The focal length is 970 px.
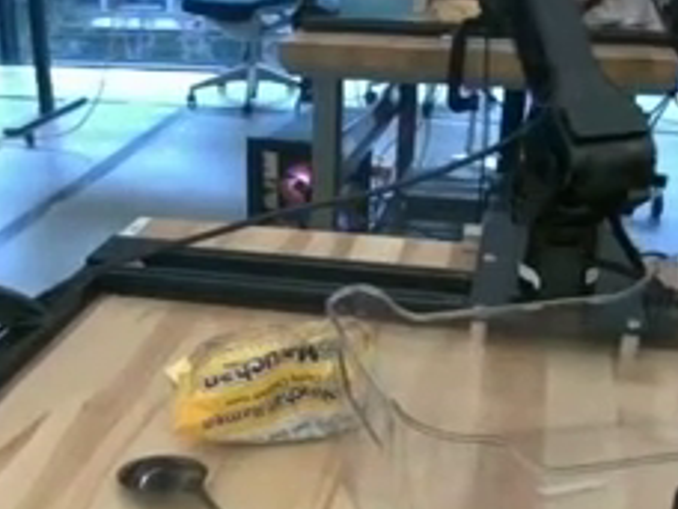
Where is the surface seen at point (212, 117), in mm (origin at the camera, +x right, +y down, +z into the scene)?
(-639, -670, 4865)

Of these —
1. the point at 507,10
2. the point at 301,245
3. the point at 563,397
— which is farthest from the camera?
the point at 301,245

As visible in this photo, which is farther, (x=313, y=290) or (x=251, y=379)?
(x=313, y=290)

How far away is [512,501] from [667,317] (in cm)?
25.6

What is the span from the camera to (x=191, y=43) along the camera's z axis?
16.829ft

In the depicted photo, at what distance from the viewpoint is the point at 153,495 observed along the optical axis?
1.719ft

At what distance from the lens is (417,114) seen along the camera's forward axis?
3156 mm

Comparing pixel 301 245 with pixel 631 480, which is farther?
pixel 301 245

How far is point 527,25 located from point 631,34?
51.86 inches

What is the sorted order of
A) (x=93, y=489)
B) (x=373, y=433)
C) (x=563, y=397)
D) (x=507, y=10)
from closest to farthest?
(x=93, y=489)
(x=373, y=433)
(x=563, y=397)
(x=507, y=10)

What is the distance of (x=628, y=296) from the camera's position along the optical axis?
2.314 ft

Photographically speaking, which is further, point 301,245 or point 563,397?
point 301,245

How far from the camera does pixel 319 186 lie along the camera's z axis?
2094mm

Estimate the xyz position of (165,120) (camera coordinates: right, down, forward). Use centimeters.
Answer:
(-88.1, -66.2, 488.1)

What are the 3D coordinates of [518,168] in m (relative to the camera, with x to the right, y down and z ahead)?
(0.125, -0.059, 0.705)

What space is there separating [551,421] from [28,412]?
1.104 ft

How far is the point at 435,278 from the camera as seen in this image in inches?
31.32

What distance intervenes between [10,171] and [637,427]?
3851mm

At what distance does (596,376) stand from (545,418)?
2.90 inches

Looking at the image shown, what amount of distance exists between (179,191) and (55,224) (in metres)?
0.554

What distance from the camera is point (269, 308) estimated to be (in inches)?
30.40

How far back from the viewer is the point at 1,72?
5.167 meters

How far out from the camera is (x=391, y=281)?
2.617 ft
